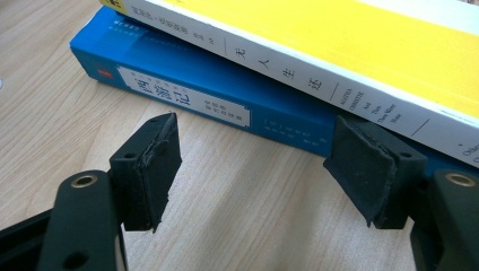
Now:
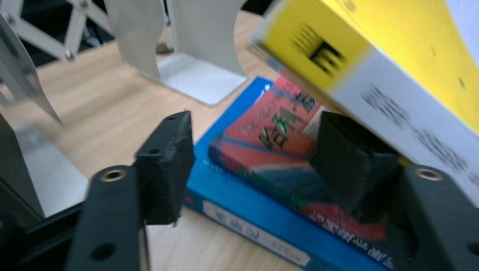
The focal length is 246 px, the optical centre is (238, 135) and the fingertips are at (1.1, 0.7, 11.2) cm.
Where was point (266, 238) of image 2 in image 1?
[198, 100]
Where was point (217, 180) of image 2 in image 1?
[129, 39]
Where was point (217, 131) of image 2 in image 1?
out of view
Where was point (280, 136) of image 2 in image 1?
out of view
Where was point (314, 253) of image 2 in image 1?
[253, 102]
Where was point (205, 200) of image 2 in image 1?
[118, 67]
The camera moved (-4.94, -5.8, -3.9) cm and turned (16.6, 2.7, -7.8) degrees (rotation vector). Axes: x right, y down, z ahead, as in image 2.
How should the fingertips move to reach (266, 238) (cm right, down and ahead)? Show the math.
In image 1: (198, 100)
Lens distortion: small
Corrected for the turn = (198, 100) rotated by (-16.6, -2.7, 7.8) degrees = (186, 166)
Shift in x = 186 - 266 = -80 px
Pixels from centre = 186 - 238 = -52 px
Depth = (focal length * move right - pixels from centre * move ahead) / shift = (246 * (-4.94) - (-52) * (-3.9)) / (-80) = (-1215.24 - 202.8) / (-80) = -1418.04 / (-80) = 17.7 cm
Right of the camera = (x - centre x) * depth / focal length = (266 - 238) * 17.7 / 246 = 2.0 cm
Down from the camera = (y - centre y) * depth / focal length = (238 - 135) * 17.7 / 246 = 7.4 cm
From the fingertips = (right, down, depth) - fingertips = (2.0, 7.4, 17.7) - (1.1, 0.7, 11.2) = (0.9, 6.7, 6.5) cm
Would closing now pinch that exact spot? no
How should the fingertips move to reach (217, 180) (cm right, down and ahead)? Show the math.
In image 1: (129, 39)
Lens distortion: small
Corrected for the turn = (129, 39) rotated by (-16.6, -2.7, 7.8) degrees = (132, 100)
Shift in x = 132 - 217 = -85 px
Pixels from centre = 132 - 238 = -106 px
Depth = (focal length * move right - pixels from centre * move ahead) / shift = (246 * (-4.94) - (-106) * (-3.9)) / (-85) = (-1215.24 - 413.4) / (-85) = -1628.64 / (-85) = 19.2 cm
Right of the camera = (x - centre x) * depth / focal length = (217 - 238) * 19.2 / 246 = -1.6 cm
Down from the camera = (y - centre y) * depth / focal length = (180 - 135) * 19.2 / 246 = 3.5 cm
From the fingertips = (right, down, depth) - fingertips = (-1.6, 3.5, 19.2) - (1.1, 0.7, 11.2) = (-2.7, 2.8, 8.0) cm
Would closing now pinch that exact spot? no
